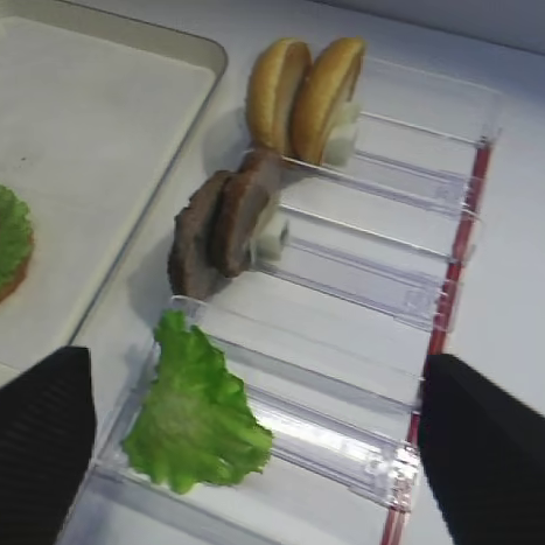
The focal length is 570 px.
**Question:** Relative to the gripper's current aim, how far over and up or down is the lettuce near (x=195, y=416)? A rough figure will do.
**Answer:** 4 cm to the left and 12 cm down.

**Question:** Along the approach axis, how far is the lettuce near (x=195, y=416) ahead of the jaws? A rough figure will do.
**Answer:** Approximately 15 cm.

